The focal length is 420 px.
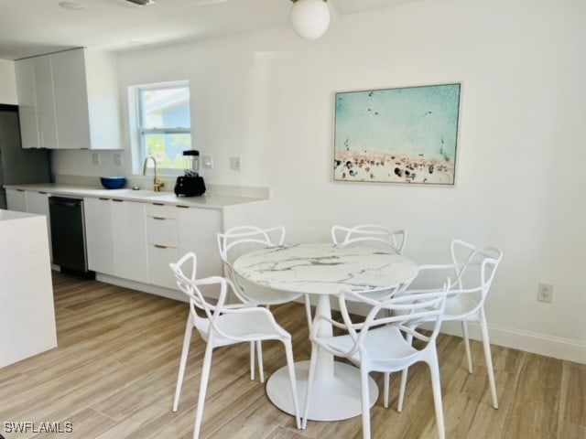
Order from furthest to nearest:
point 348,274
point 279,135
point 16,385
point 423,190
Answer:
1. point 279,135
2. point 423,190
3. point 16,385
4. point 348,274

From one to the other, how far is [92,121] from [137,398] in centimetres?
298

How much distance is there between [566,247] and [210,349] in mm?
2138

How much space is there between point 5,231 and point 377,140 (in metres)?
2.42

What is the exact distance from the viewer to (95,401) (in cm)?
215

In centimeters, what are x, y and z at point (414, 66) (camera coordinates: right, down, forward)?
(81, -103, 284)

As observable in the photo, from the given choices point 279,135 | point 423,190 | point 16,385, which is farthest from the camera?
point 279,135

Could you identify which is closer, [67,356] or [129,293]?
[67,356]

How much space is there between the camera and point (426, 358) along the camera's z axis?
167cm

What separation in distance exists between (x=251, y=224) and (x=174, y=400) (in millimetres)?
1572

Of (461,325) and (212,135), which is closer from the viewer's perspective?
(461,325)

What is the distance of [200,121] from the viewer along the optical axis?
12.7 ft

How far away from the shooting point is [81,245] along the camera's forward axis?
407cm

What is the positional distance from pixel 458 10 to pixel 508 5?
0.93ft

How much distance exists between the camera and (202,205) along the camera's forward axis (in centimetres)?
322

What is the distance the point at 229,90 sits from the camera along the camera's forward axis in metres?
3.64

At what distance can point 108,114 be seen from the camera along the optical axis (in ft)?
14.1

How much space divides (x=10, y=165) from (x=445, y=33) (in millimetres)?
4636

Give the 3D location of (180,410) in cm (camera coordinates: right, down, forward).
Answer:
(-55, 94, 208)

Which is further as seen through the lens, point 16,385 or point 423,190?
point 423,190

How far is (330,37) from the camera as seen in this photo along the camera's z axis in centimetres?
313

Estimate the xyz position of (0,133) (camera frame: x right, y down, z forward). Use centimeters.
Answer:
(-321, -95, 464)

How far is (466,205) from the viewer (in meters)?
2.76
